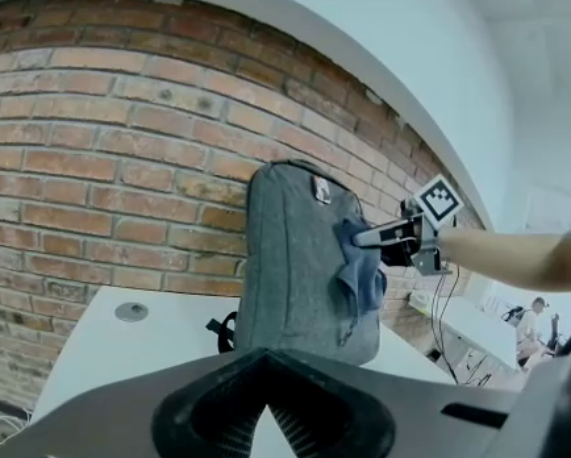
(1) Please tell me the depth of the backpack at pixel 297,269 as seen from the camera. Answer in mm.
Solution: Roughly 286 mm from the viewpoint.
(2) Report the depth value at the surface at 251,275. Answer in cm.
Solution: About 28.3 cm.
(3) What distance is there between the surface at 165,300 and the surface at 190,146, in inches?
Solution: It comes to 13.6 in.
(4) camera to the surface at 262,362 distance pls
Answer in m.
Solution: Looks like 0.089 m.
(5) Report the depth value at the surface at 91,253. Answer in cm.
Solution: 31.4 cm from the camera.
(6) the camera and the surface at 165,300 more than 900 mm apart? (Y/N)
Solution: N.
